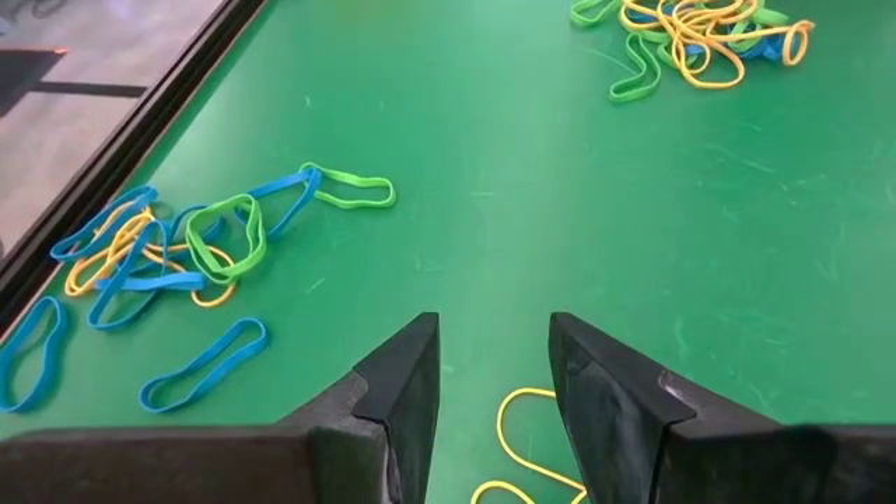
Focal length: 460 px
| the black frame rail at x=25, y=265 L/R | Left |
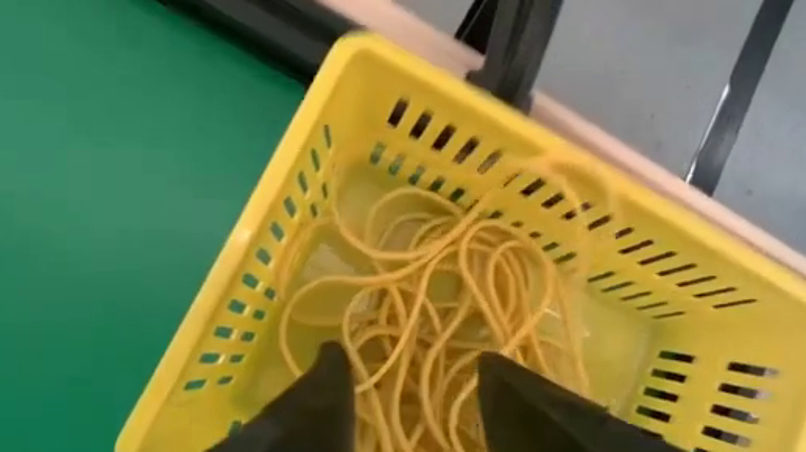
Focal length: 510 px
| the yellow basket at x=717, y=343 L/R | Right |
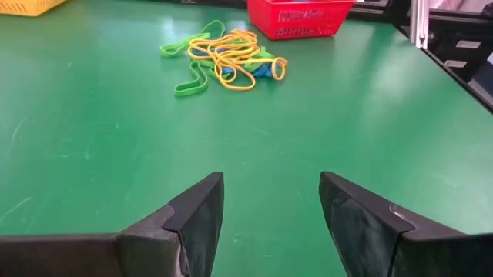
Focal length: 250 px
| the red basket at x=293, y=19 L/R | Right |
